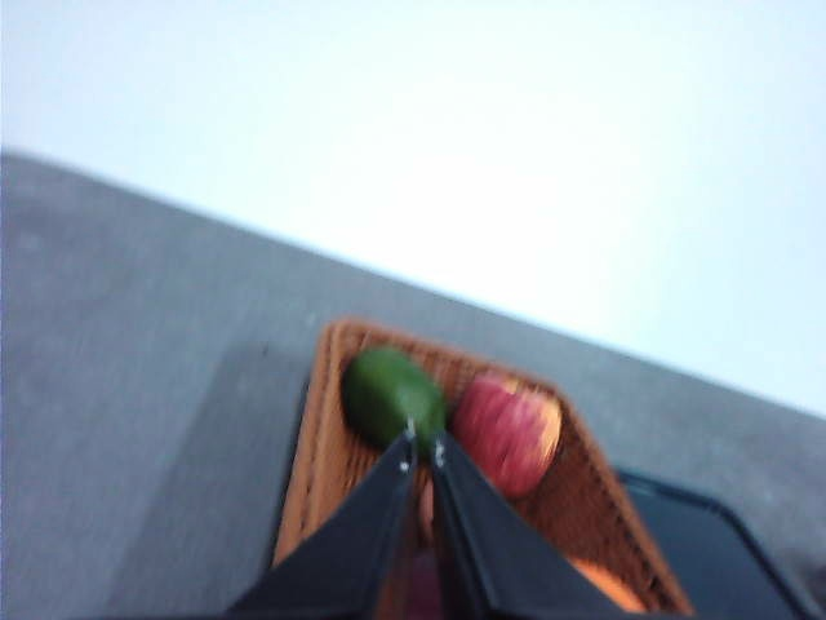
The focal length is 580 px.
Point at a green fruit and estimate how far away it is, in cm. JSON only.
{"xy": [389, 393], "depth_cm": 37.3}
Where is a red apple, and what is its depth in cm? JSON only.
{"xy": [506, 425], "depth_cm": 36.4}
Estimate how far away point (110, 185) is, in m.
0.69
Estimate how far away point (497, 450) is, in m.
0.36
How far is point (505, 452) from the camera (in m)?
0.36
